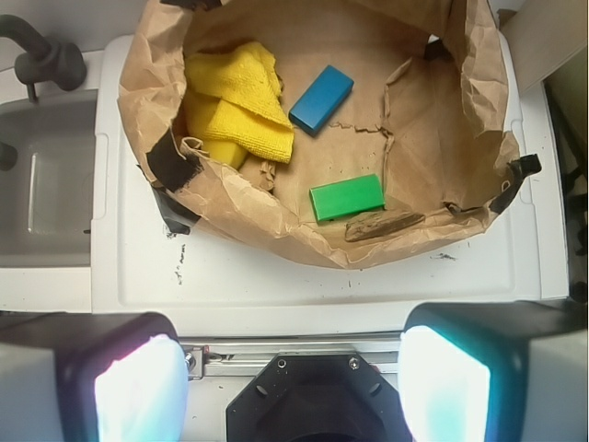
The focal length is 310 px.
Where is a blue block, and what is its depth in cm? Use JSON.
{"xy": [321, 98], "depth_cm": 27.0}
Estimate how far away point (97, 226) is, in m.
0.284
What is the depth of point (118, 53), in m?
0.298
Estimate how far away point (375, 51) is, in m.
0.284
